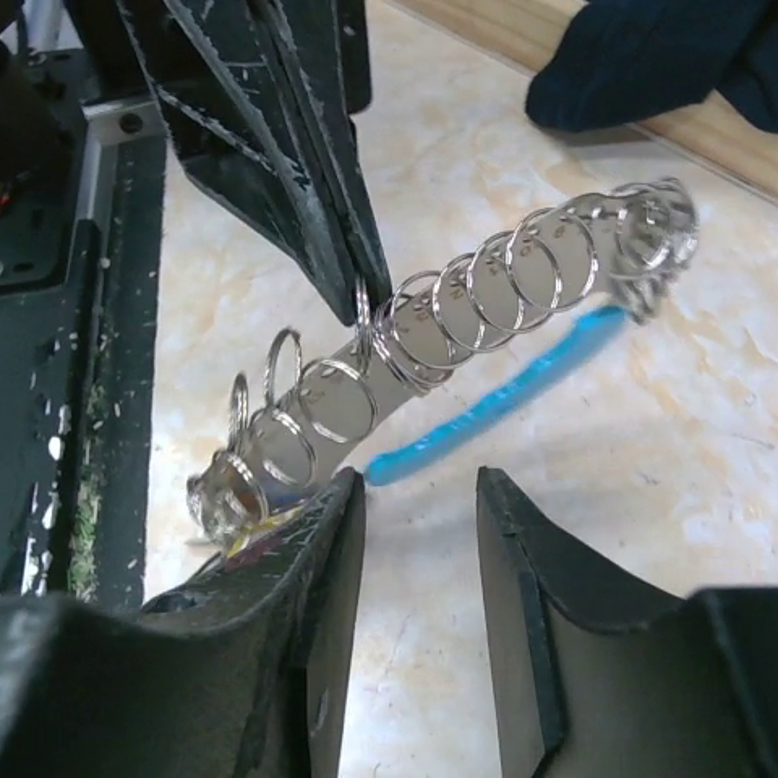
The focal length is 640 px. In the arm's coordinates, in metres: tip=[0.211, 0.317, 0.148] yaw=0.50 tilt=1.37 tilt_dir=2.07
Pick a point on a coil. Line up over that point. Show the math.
Coil: pixel (623, 242)
Spot straight below the gripper: (429, 597)
Gap right in the image: about 0.046 m
Gap up in the image: about 0.048 m
Image right, in the arm's axes = (cos(yaw), sin(yaw)) = (cos(0.50), sin(0.50)) = (0.878, 0.479)
Image up, in the arm's axes = (-sin(yaw), cos(yaw)) = (-0.479, 0.878)
Move = gap right * image right + gap up * image up = 0.046 * (0.878, 0.479) + 0.048 * (-0.479, 0.878) = (0.017, 0.064) m
Target = tip + move = (0.211, 0.317) + (0.017, 0.064) = (0.228, 0.381) m
Length of the move = sqrt(0.017^2 + 0.064^2) = 0.066 m
Lined up to begin with (within 0.02 m)? 0.066 >= 0.02, so no
